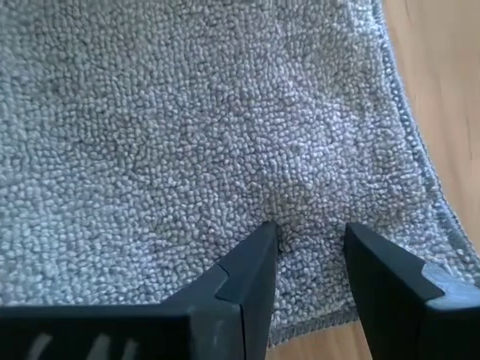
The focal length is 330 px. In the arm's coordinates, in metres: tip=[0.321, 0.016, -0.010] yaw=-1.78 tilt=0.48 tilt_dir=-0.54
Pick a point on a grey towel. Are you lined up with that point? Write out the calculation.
Grey towel: at (208, 120)
Where the gripper would land: (311, 236)
Error right in the picture ~ -0.035 m
Error up in the picture ~ 0.038 m
Picture right, in the arm's axes = (cos(yaw), sin(yaw)) = (cos(-1.78), sin(-1.78)) = (-0.208, -0.978)
Picture up, in the arm's axes = (-sin(yaw), cos(yaw)) = (0.978, -0.208)
Move = error right * picture right + error up * picture up = -0.035 * (-0.208, -0.978) + 0.038 * (0.978, -0.208) = (0.044, 0.026) m
Goal = tip + move = (0.321, 0.016) + (0.044, 0.026) = (0.365, 0.042) m
Distance to move = sqrt(0.044**2 + 0.026**2) = 0.051 m
Lined up (within 0.02 m)? 0.051 >= 0.02, so no
